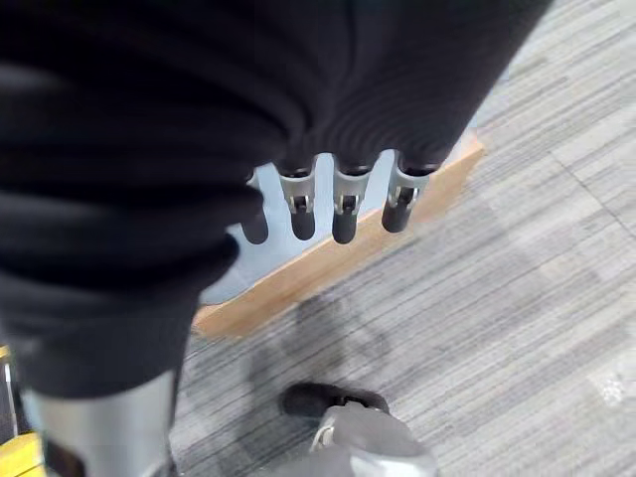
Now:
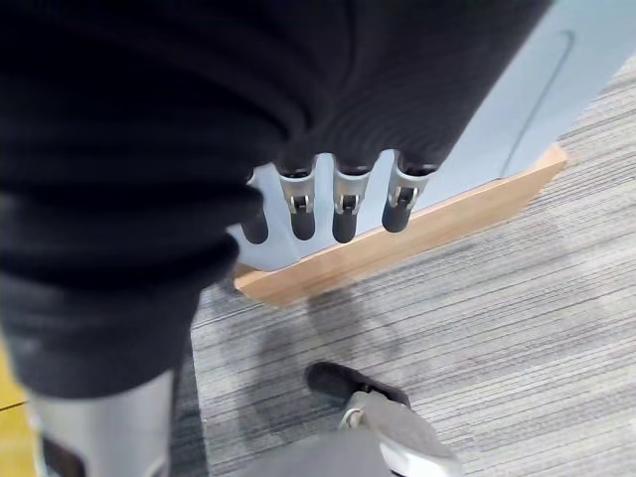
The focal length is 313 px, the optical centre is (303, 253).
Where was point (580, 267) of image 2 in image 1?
[517, 242]
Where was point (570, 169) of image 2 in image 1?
[492, 154]
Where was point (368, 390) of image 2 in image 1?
[343, 402]
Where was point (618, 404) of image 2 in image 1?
[574, 363]
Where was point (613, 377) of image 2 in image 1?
[566, 339]
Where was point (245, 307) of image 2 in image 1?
[207, 344]
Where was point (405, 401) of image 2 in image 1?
[382, 404]
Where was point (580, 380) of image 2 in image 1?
[537, 347]
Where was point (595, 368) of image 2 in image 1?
[549, 332]
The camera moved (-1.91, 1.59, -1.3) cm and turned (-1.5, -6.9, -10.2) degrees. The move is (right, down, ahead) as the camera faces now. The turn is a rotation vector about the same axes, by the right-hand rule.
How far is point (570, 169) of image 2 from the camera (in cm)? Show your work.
Same point in image 1: (492, 154)
Lens distortion: small
With the camera's turn undone = (492, 154) rotated by (1.5, 6.9, 10.2) degrees = (567, 178)
Disparity in y = 178 − 169 = 9 px, too small to triangulate
Estimated depth ≈ 55.8 cm
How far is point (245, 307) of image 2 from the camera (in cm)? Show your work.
Same point in image 1: (207, 344)
Lens distortion: small
With the camera's turn undone = (207, 344) rotated by (1.5, 6.9, 10.2) degrees = (234, 318)
Disparity in x = 234 − 245 = -11 px
Pixels from centre = 234 − 303 = -69 px
Depth = (focal length × move right − pixels from centre × move ahead) / disparity = (313 × (-1.91) − (-69) × (-1.3)) / (-11) = (-597.83 − 89.7) / (-11) = -687.53 / (-11) = 62.5 cm
